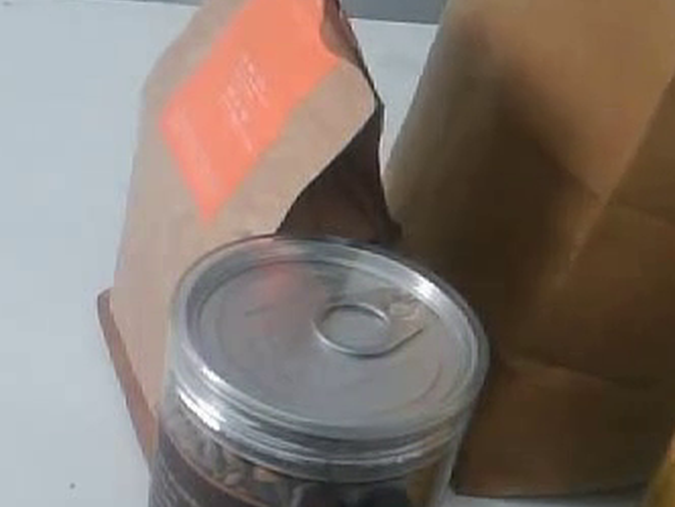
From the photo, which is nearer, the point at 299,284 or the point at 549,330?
the point at 299,284

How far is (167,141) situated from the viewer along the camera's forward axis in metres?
0.33

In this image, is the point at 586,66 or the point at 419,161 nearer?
the point at 586,66

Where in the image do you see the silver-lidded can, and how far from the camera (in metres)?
[303,398], 0.208 metres

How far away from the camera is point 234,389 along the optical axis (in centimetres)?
20.5

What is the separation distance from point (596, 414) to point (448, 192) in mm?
84

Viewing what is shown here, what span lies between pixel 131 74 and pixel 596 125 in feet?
1.34

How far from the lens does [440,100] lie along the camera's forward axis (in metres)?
0.33

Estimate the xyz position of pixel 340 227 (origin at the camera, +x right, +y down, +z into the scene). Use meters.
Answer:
(0.001, -0.007, 0.280)

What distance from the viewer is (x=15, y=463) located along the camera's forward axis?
1.081ft

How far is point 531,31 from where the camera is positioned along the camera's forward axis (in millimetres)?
279

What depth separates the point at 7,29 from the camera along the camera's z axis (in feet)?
2.10

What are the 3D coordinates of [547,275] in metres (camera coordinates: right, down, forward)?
(0.060, 0.006, 0.286)

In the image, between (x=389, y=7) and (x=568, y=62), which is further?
(x=389, y=7)

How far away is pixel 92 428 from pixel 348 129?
0.517 ft

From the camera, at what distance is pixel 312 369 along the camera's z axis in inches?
8.53

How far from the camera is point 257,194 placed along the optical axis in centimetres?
27.8

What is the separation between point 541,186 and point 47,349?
20.4 cm
